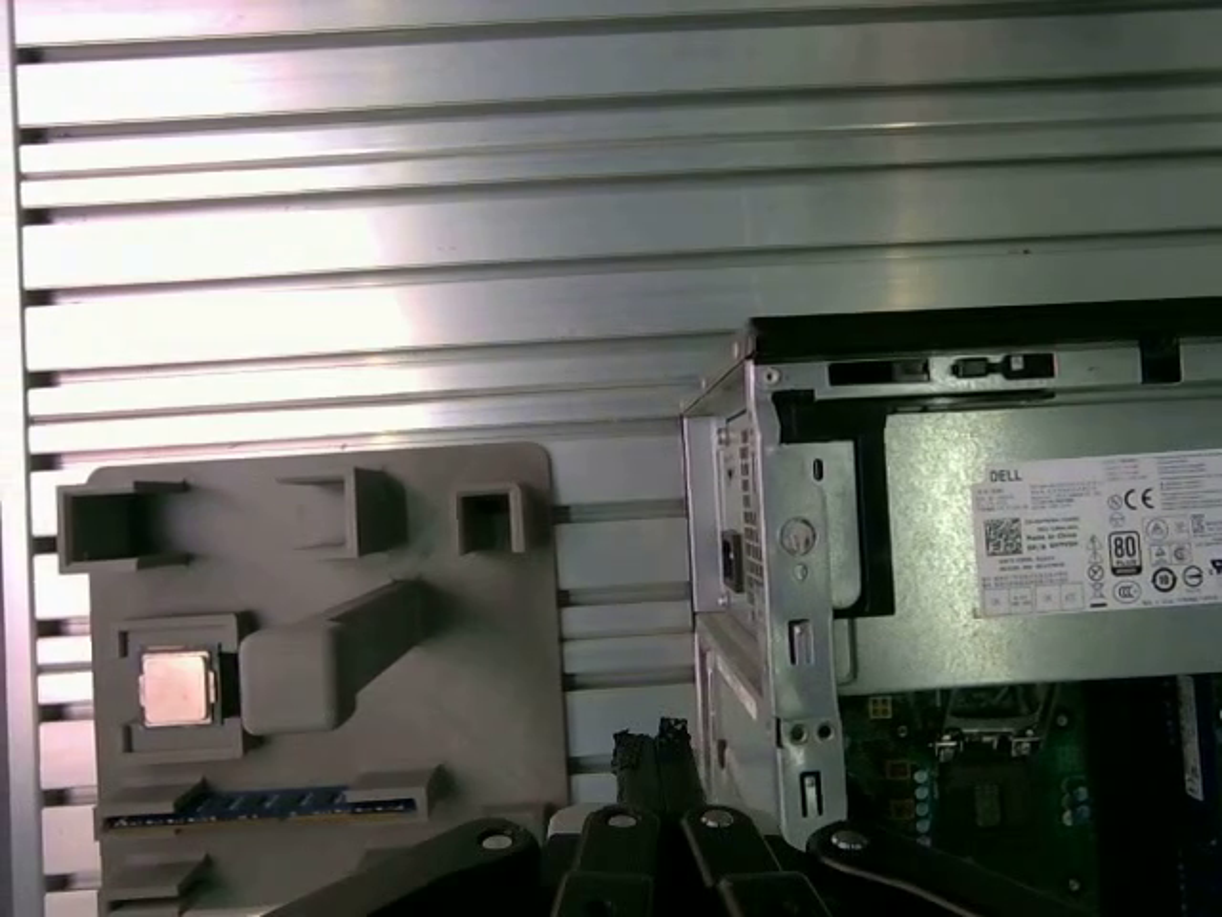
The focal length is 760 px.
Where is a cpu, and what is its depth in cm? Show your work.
Position in the image: (176, 688)
Opposite edges: (140, 688), (214, 688)
Size in pixels = 214 - 140 = 74 px
Real size ≈ 3.3 cm
Depth = focal length · real size / size in pixels = 760 · 3.3 / 74 = 33.9 cm
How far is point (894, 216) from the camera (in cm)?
37.0
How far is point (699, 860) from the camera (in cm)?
10.0
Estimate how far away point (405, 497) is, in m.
0.357
